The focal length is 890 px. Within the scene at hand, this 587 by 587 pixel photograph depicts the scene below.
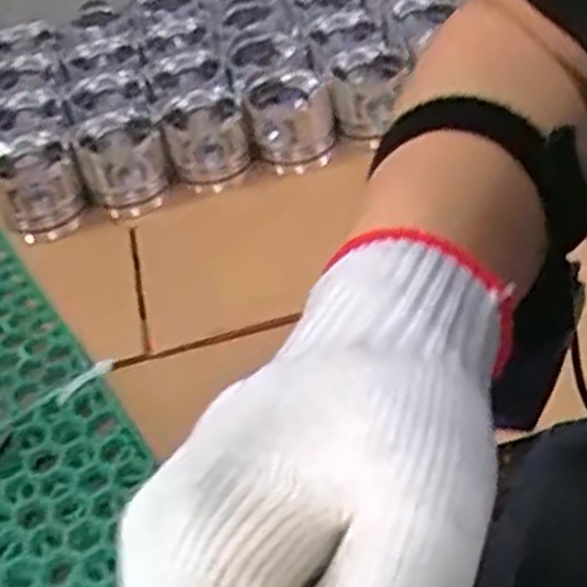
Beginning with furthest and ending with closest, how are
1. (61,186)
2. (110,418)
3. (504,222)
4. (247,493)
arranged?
(61,186) → (110,418) → (504,222) → (247,493)

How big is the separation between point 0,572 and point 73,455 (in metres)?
0.044

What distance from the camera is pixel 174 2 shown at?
1.194m

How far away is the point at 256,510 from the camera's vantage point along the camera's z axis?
15.9 centimetres

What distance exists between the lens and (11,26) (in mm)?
1210

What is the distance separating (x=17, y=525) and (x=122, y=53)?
90.8 cm

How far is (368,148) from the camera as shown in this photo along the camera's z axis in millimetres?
980

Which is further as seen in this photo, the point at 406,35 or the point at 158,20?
the point at 158,20

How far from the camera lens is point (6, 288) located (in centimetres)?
38.2

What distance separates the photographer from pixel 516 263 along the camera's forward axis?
0.282 metres

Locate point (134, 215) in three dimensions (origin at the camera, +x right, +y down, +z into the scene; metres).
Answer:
(-0.175, -0.087, 0.985)

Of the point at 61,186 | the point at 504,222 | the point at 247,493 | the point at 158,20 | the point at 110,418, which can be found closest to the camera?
the point at 247,493

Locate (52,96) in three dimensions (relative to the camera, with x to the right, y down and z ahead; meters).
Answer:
(-0.285, -0.233, 1.051)

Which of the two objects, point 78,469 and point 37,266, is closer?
point 78,469

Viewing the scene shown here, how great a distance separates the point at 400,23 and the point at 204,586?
98.1 cm

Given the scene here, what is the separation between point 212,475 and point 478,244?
144mm

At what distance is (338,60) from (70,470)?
0.777 meters

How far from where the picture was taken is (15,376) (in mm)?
339

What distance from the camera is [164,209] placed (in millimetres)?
968

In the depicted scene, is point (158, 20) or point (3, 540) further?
point (158, 20)

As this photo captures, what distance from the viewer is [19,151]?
3.109 ft

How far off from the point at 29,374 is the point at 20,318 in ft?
0.117

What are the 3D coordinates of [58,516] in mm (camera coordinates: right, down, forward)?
(-73, 69, 287)
